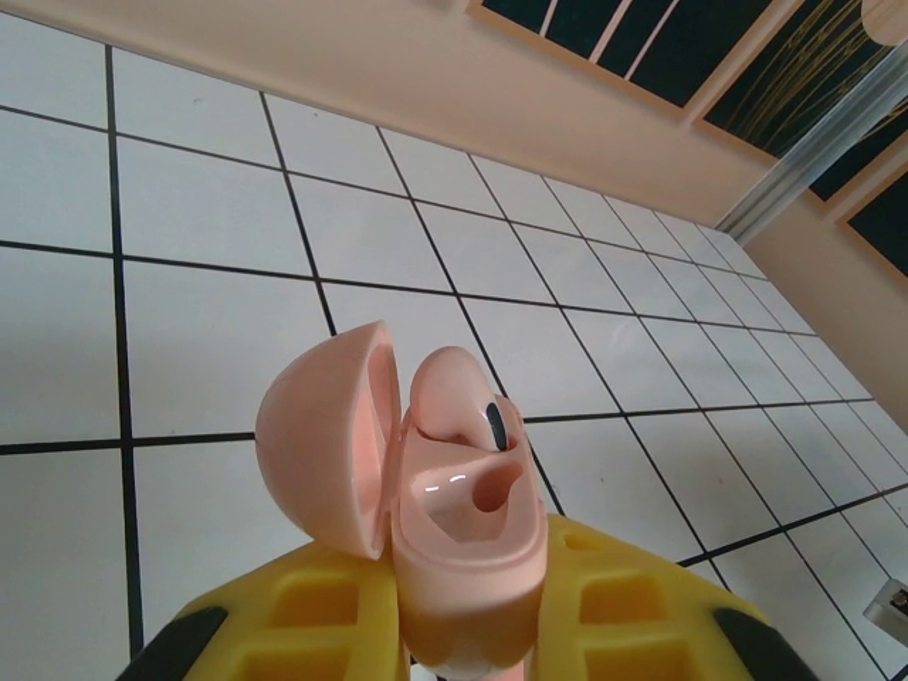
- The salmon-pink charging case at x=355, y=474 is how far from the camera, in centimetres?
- About 7.0 cm
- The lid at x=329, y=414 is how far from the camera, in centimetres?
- About 7.2 cm
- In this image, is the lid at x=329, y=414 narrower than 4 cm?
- Yes
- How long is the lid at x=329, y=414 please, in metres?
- About 0.029 m
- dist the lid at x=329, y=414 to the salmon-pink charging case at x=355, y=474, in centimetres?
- About 0.8 cm
